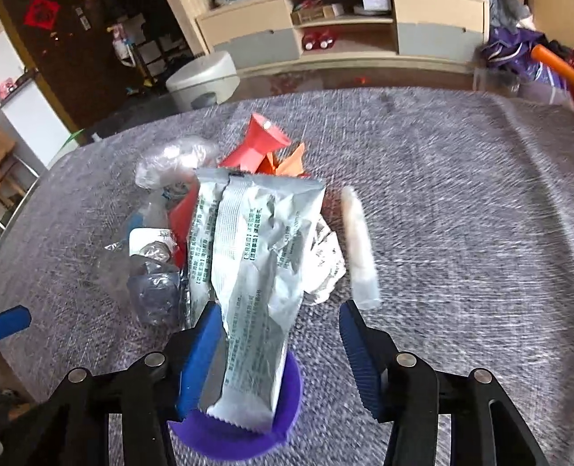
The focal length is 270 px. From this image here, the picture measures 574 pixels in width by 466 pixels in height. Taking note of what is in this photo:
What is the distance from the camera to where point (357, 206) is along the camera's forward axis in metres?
0.165

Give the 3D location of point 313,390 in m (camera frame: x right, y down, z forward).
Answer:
(0.014, 0.077, 0.118)

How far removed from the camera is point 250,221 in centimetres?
12.6

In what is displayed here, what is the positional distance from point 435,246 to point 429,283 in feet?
0.083

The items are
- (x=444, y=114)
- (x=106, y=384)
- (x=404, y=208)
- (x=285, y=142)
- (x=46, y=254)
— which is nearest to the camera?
(x=106, y=384)

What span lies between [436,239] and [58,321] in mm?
316

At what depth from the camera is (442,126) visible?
211mm

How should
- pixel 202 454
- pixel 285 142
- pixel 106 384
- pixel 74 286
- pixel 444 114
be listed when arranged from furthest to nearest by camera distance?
pixel 444 114 → pixel 74 286 → pixel 285 142 → pixel 202 454 → pixel 106 384

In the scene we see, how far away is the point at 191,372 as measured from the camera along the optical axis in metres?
0.071

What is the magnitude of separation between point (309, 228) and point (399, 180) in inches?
4.02

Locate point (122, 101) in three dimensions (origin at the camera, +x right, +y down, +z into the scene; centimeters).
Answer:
(-141.9, -115.9, 186.5)

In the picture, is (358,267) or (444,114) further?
(444,114)

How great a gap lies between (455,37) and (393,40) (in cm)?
35.1

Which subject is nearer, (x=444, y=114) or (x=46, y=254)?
(x=444, y=114)

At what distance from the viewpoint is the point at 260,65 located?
127.0cm

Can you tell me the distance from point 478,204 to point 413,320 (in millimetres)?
99

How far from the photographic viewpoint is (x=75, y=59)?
1312 millimetres

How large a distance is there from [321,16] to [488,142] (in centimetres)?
132.8

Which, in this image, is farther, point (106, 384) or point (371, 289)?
point (371, 289)

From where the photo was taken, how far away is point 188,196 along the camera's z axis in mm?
166

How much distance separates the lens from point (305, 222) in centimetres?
12.2

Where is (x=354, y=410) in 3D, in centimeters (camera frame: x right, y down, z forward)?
(3.3, 8.4, 10.8)

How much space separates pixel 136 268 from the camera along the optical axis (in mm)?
144
